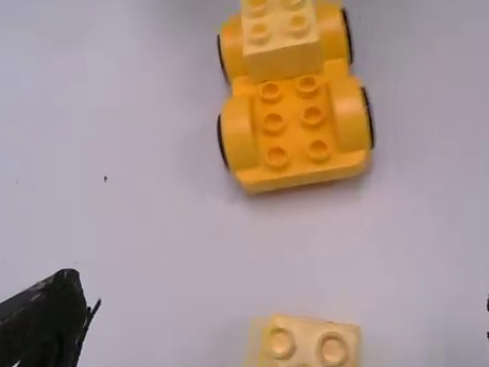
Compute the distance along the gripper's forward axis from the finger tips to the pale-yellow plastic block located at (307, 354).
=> 12 mm
